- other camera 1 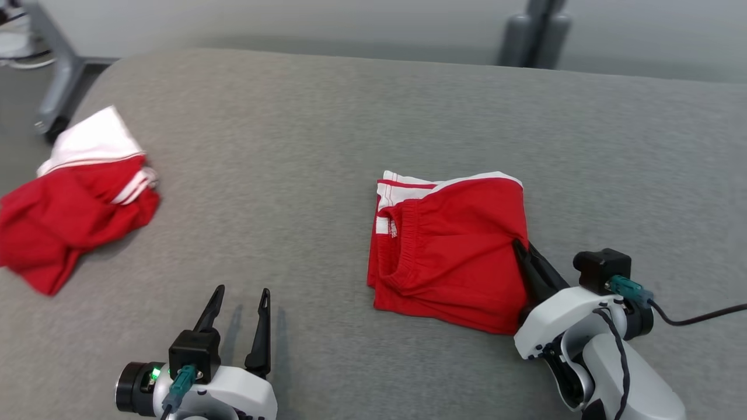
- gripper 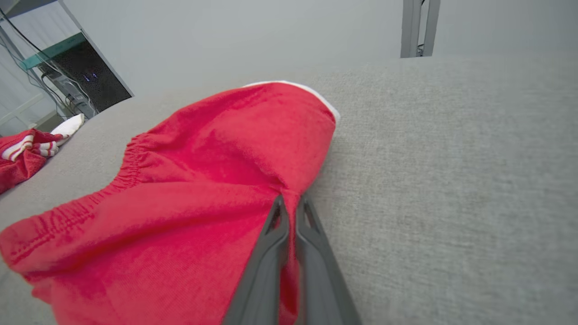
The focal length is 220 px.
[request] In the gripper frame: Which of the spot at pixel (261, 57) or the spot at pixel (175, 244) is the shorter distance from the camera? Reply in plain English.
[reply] The nearer one is the spot at pixel (175, 244).
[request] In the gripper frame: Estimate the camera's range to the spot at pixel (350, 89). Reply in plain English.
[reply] Roughly 21 centimetres from the viewpoint.
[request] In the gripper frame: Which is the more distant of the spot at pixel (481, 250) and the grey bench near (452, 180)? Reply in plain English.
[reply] I think the grey bench near (452, 180).
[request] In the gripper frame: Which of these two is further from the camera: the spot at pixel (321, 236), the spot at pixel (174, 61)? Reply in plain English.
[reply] It's the spot at pixel (174, 61).
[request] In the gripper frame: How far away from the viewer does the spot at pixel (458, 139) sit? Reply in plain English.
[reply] The camera is 13 centimetres from the spot at pixel (458, 139).
